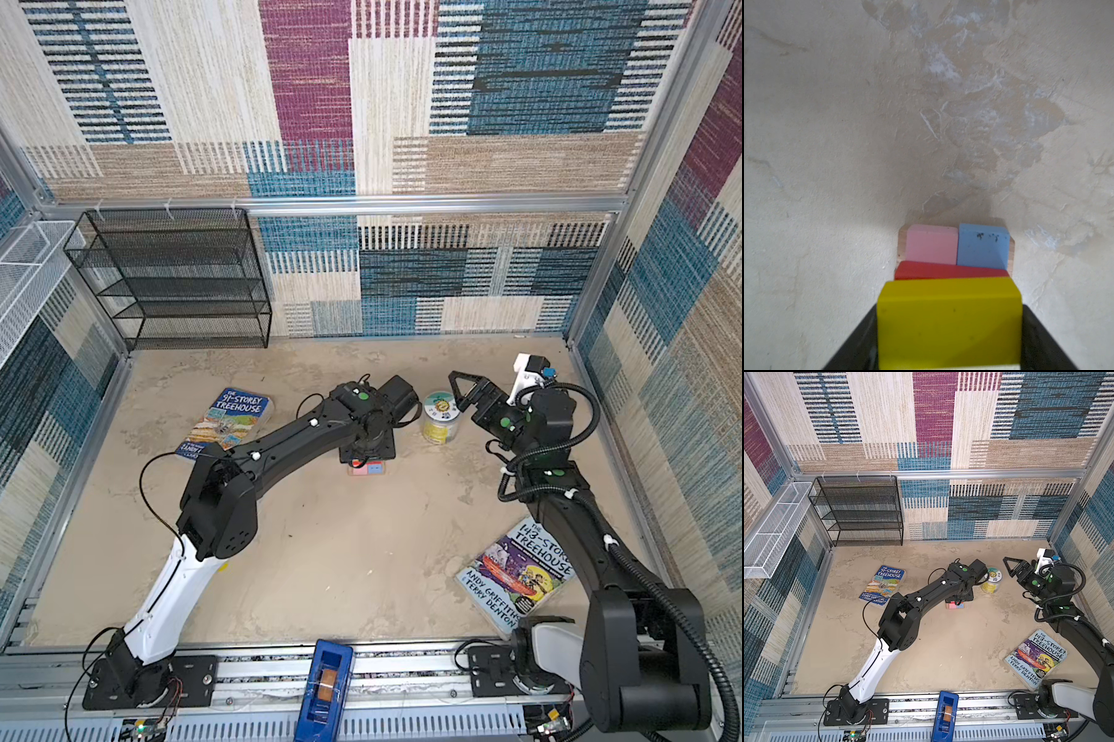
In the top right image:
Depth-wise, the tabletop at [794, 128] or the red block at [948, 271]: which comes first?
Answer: the red block
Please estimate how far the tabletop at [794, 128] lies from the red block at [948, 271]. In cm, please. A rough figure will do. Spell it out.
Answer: fourteen centimetres
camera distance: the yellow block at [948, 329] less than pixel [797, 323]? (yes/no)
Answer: yes
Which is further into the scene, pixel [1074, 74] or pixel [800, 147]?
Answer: pixel [800, 147]
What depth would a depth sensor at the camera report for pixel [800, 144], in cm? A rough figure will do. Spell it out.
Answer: sixteen centimetres
